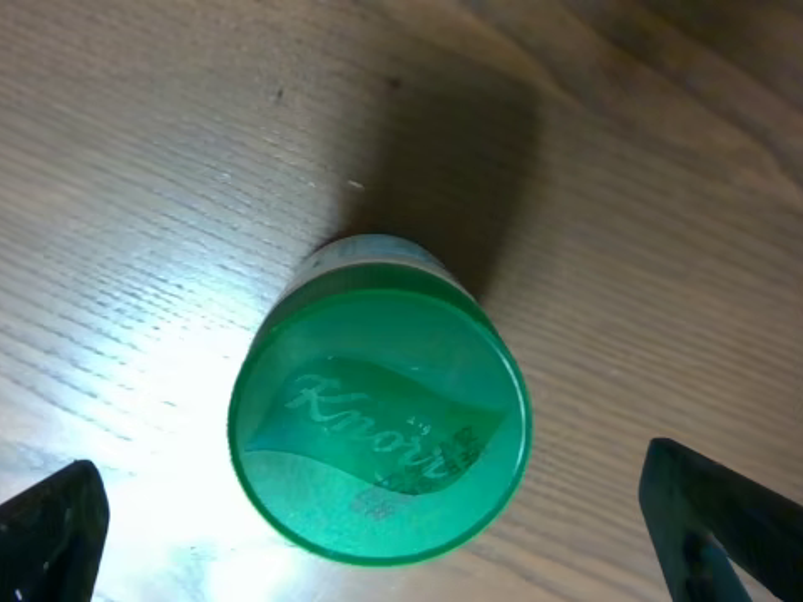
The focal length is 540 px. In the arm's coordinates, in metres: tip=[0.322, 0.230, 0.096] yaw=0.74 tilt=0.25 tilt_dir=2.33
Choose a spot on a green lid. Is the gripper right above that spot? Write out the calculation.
Green lid: pixel (382, 420)
Going straight down, the gripper lands at: (359, 447)
Gap right in the picture ≈ 0.005 m
Gap up in the picture ≈ 0.007 m
Picture right, in the arm's axes = (cos(yaw), sin(yaw)) = (cos(0.74), sin(0.74)) = (0.738, 0.674)
Picture up, in the arm's axes = (-sin(yaw), cos(yaw)) = (-0.674, 0.738)
Move = gap right × picture right + gap up × picture up = 0.005 × (0.738, 0.674) + 0.007 × (-0.674, 0.738) = (-0.001, 0.009) m
Goal = tip + move = (0.322, 0.230) + (-0.001, 0.009) = (0.321, 0.239) m
Distance to move = √((-0.001)² + 0.009²) = 0.009 m
Lined up (within 0.02 m)? 0.009 < 0.02, so yes
